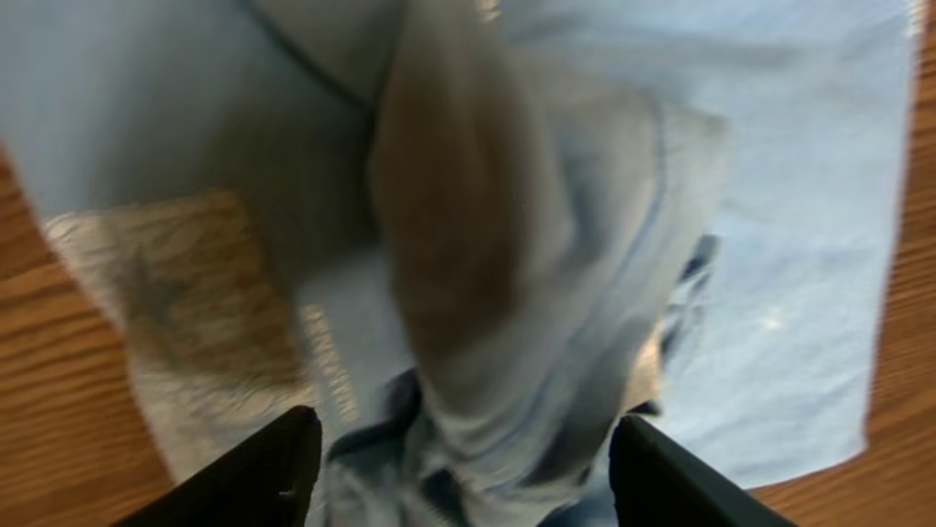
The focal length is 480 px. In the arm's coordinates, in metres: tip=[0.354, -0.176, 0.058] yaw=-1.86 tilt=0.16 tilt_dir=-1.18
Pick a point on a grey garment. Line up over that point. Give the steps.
Grey garment: pixel (193, 138)
Spot straight below the gripper: (463, 421)
Error right in the image ≈ -0.053 m
Error up in the image ≈ 0.055 m
Image right, in the arm's axes = (cos(yaw), sin(yaw)) = (cos(-1.86), sin(-1.86)) = (-0.285, -0.958)
Image up, in the arm's axes = (-sin(yaw), cos(yaw)) = (0.958, -0.285)
Move = error right × image right + error up × image up = -0.053 × (-0.285, -0.958) + 0.055 × (0.958, -0.285) = (0.068, 0.035) m
Target = tip + move = (0.354, -0.176) + (0.068, 0.035) = (0.422, -0.141) m
Distance to move = √(0.068² + 0.035²) = 0.076 m
Lined up already (within 0.02 m)? 0.076 ≥ 0.02, so no
